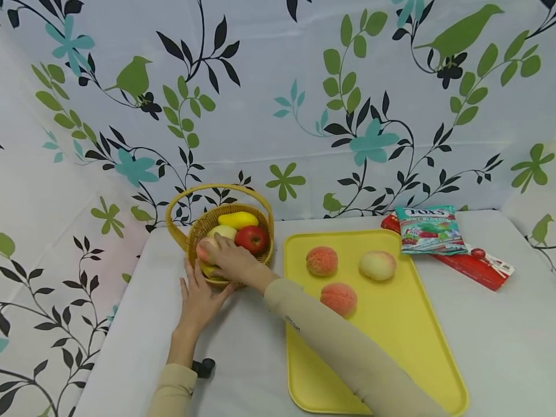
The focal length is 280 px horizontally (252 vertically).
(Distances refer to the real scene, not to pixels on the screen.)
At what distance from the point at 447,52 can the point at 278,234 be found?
0.560 metres

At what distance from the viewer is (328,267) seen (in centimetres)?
66.1

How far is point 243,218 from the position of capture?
0.791 meters

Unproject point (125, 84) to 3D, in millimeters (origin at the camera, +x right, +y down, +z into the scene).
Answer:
(-301, -272, 527)

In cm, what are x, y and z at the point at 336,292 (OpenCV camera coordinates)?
(11.9, 19.1, 58.8)

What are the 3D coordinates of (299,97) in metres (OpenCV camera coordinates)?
(0.041, -0.244, 0.560)

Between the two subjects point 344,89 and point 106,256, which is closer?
point 344,89

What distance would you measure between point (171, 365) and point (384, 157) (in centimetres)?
64.9

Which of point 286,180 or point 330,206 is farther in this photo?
point 330,206

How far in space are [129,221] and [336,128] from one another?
616 mm

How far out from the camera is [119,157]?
0.645 m

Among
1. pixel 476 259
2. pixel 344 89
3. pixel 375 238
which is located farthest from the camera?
pixel 375 238

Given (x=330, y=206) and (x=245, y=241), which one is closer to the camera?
(x=245, y=241)

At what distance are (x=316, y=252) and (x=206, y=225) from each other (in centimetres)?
32.7

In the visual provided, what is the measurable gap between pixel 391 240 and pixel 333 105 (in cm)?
41.1

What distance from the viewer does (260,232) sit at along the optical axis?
28.23 inches

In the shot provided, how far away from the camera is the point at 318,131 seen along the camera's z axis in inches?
24.37

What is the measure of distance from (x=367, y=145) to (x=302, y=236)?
308 mm

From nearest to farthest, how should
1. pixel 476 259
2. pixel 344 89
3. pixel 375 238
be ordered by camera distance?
1. pixel 344 89
2. pixel 476 259
3. pixel 375 238

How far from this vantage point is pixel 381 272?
25.34 inches

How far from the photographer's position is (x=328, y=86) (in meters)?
0.544

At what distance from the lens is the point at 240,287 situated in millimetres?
666

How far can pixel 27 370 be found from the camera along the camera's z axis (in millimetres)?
456
